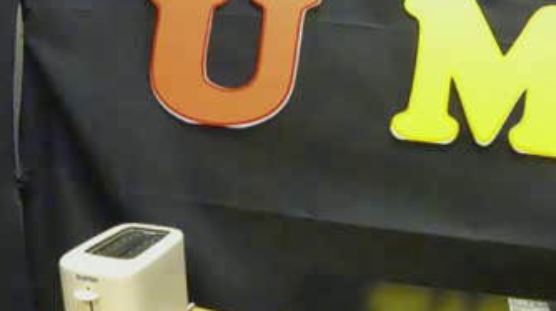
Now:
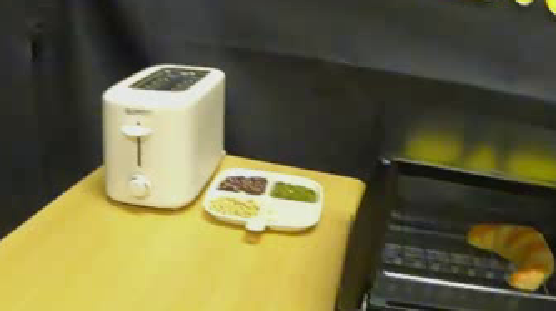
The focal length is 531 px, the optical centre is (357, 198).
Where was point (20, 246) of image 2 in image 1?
out of view
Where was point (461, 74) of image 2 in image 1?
[423, 219]
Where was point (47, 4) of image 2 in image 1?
[34, 150]
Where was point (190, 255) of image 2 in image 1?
out of view
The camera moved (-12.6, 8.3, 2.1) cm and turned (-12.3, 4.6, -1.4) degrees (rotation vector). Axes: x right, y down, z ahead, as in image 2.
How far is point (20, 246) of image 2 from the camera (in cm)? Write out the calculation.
Same point in image 1: out of view, so can't triangulate
Depth by eye ≈ 47.5 cm
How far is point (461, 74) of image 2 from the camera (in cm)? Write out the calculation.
Same point in image 1: (423, 219)
Lens distortion: too large to triangulate
Depth by eye ≈ 80.7 cm
